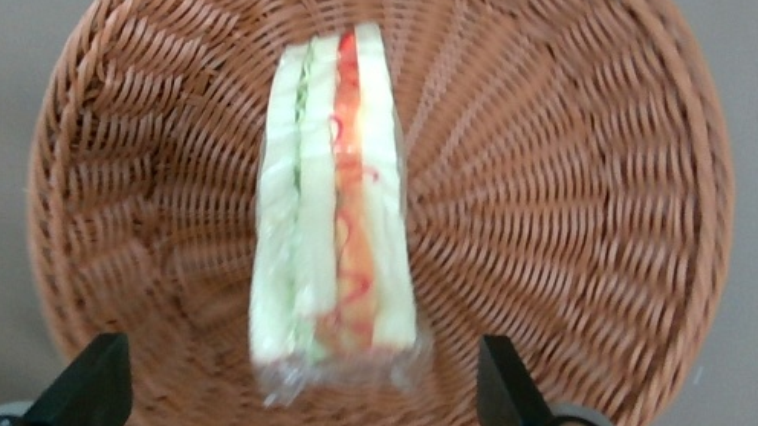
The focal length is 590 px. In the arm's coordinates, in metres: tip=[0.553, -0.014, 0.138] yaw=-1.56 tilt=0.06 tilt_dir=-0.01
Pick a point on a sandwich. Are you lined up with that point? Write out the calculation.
Sandwich: at (329, 214)
Where the gripper would land: (310, 333)
Offset right in the image ≈ 0.005 m
Offset up in the image ≈ 0.029 m
Image right, in the arm's axes = (cos(yaw), sin(yaw)) = (cos(-1.56), sin(-1.56)) = (0.011, -1.000)
Image up, in the arm's axes = (-sin(yaw), cos(yaw)) = (1.000, 0.011)
Move = offset right × image right + offset up × image up = 0.005 × (0.011, -1.000) + 0.029 × (1.000, 0.011) = (0.029, -0.005) m
New position = tip + move = (0.553, -0.014) + (0.029, -0.005) = (0.582, -0.019) m
Length of the move = √(0.029² + (-0.005)²) = 0.029 m
Lined up (within 0.02 m)? 0.029 ≥ 0.02, so no
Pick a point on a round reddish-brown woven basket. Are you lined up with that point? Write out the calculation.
Round reddish-brown woven basket: at (563, 84)
Where the gripper would land: (310, 333)
Offset right in the image ≈ 0.114 m
Offset up in the image ≈ 0.071 m
Image right, in the arm's axes = (cos(yaw), sin(yaw)) = (cos(-1.56), sin(-1.56)) = (0.011, -1.000)
Image up, in the arm's axes = (-sin(yaw), cos(yaw)) = (1.000, 0.011)
Move = offset right × image right + offset up × image up = 0.114 × (0.011, -1.000) + 0.071 × (1.000, 0.011) = (0.072, -0.113) m
New position = tip + move = (0.553, -0.014) + (0.072, -0.113) = (0.625, -0.127) m
Length of the move = √(0.072² + (-0.113)²) = 0.134 m
Lined up (within 0.02 m)? 0.134 ≥ 0.02, so no
